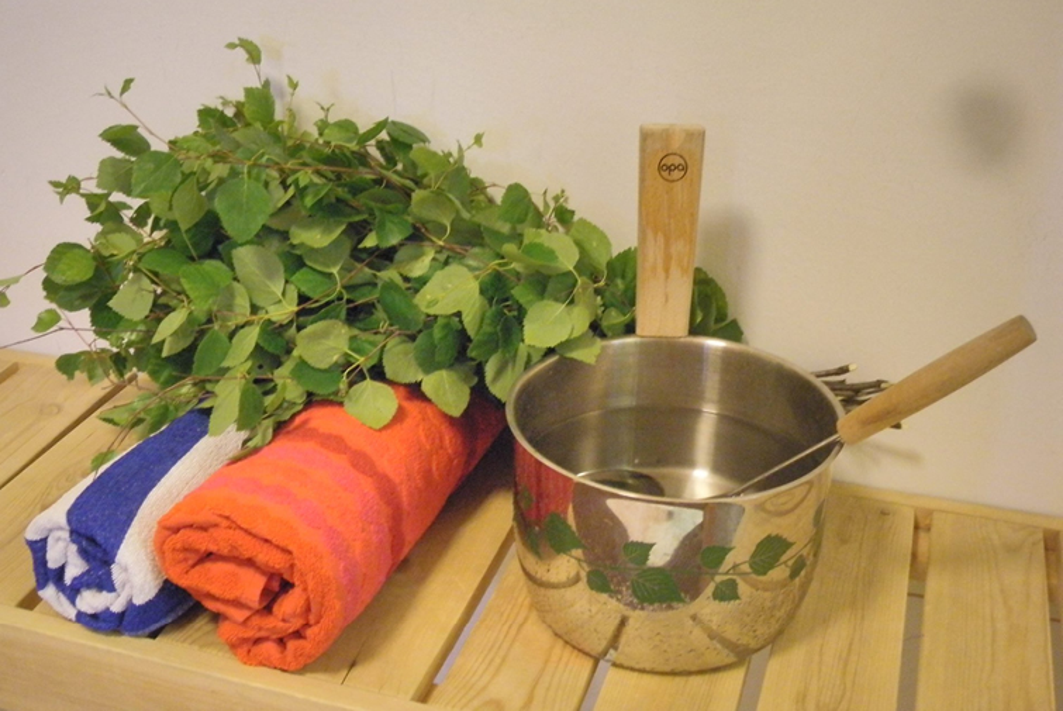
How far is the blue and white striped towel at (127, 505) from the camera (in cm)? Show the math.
Edges: (35, 582), (244, 437)
Physical size: about 14.1 cm
Size in pixels = sqrt((244 - 35)^2 + (582 - 437)^2) = 254 px
Focal length: about 1000 px
Depth = focal length * physical size / size in pixels = 1000 * 14.1 / 254 = 55.5 cm
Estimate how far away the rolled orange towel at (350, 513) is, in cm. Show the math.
Edges: (220, 639), (487, 396)
Physical size: about 19.2 cm
Size in pixels = sqrt((487 - 220)^2 + (639 - 396)^2) = 361 px
Depth = focal length * physical size / size in pixels = 1000 * 19.2 / 361 = 53.2 cm
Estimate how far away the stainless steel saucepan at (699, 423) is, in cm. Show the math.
Edges: (538, 614), (1030, 324)
Physical size: about 32.5 cm
Size in pixels = sqrt((1030 - 538)^2 + (614 - 324)^2) = 571 px
Depth = focal length * physical size / size in pixels = 1000 * 32.5 / 571 = 56.9 cm
